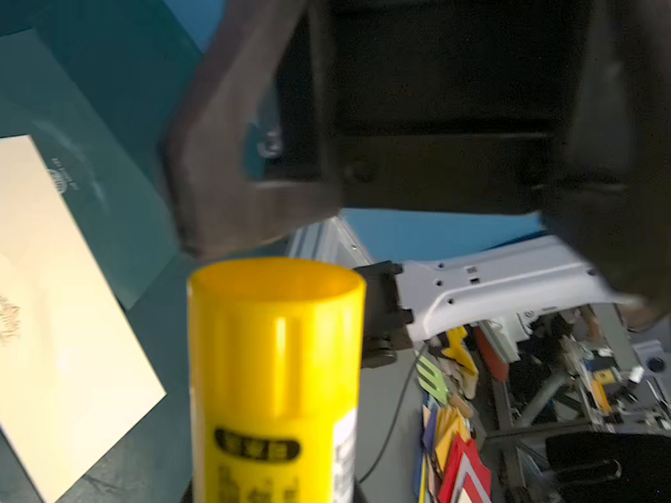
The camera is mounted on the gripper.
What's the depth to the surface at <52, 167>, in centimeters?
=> 30.1 centimeters
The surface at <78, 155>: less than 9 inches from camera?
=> No
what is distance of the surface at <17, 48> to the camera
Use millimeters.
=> 303 millimeters
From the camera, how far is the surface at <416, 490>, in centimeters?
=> 64.1 centimeters
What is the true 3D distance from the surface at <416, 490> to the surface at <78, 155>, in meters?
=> 0.591 meters
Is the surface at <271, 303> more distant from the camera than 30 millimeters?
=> Yes
